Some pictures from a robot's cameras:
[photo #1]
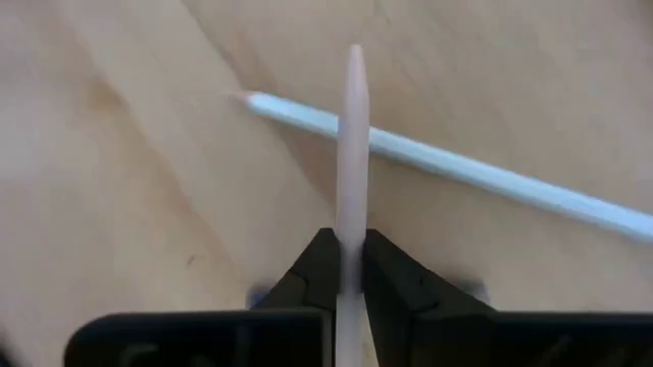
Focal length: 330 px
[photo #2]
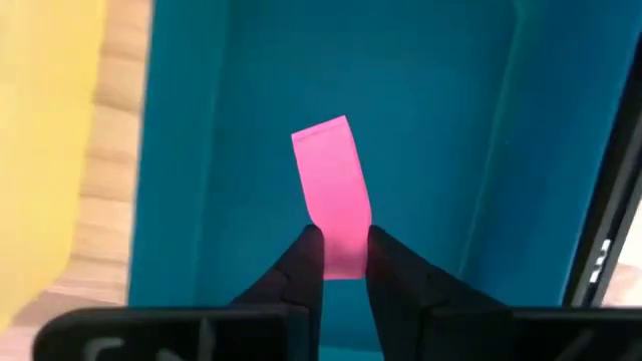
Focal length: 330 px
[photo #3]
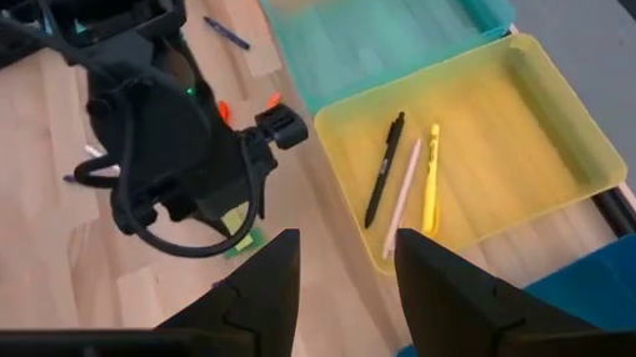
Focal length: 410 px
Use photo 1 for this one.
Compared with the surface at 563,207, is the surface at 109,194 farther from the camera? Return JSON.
{"answer": true}
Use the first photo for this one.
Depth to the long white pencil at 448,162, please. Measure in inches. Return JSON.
{"answer_in": 4.3}
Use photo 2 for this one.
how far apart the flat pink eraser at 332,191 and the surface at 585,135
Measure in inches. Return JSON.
{"answer_in": 4.9}
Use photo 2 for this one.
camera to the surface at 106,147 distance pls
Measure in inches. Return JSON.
{"answer_in": 7.3}
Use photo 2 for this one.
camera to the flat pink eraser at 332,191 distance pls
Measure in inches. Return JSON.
{"answer_in": 4.1}
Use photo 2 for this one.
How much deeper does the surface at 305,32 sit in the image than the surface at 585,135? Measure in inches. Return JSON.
{"answer_in": 1.5}
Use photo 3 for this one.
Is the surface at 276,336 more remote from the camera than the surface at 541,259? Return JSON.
{"answer": false}
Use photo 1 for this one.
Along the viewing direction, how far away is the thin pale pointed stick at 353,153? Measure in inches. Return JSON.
{"answer_in": 4.2}
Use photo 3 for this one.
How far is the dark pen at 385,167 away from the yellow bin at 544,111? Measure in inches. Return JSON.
{"answer_in": 7.4}
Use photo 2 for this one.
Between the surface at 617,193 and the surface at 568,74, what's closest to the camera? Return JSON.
{"answer": "surface at 568,74"}
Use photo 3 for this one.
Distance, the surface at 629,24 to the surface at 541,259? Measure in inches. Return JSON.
{"answer_in": 56.6}
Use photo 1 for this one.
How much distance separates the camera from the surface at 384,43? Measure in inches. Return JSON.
{"answer_in": 4.4}
